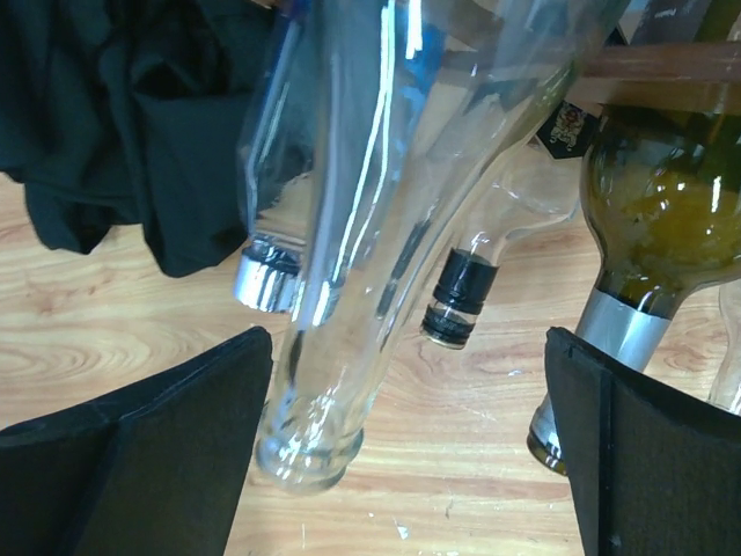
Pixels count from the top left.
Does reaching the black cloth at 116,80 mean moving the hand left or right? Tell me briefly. From what I can see, left.
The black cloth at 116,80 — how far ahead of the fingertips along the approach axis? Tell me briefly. About 0.253m, forward only.
